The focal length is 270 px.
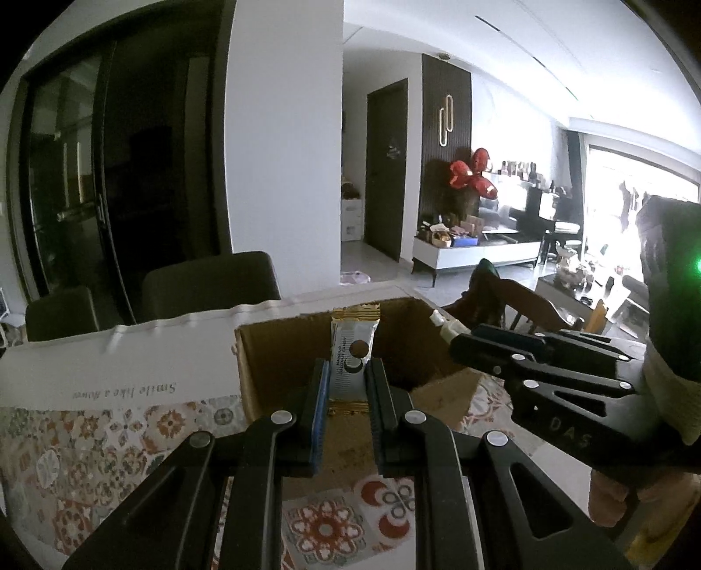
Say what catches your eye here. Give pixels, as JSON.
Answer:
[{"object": "patterned floral tablecloth", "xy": [110, 443]}]

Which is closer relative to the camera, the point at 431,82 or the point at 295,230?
the point at 295,230

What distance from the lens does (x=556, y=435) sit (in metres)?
0.063

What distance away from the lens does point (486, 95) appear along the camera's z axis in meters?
2.081

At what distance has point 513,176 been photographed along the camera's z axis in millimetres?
2594

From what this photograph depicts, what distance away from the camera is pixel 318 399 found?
0.295 ft

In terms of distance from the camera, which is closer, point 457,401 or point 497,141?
point 457,401

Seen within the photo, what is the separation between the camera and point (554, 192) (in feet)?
9.316

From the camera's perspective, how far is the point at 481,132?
2.268 meters

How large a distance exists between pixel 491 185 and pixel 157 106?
276.0 cm

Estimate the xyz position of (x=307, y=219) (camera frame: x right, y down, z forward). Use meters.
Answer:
(-0.207, -0.411, 1.360)

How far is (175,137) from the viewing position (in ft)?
3.391

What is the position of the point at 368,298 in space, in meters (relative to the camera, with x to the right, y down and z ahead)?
(0.053, 0.002, 0.663)

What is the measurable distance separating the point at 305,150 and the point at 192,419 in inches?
49.48

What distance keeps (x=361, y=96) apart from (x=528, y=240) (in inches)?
114.28

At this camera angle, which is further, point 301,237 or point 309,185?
point 301,237

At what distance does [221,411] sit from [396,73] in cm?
320.3

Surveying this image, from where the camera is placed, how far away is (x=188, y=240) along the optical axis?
130.7 cm
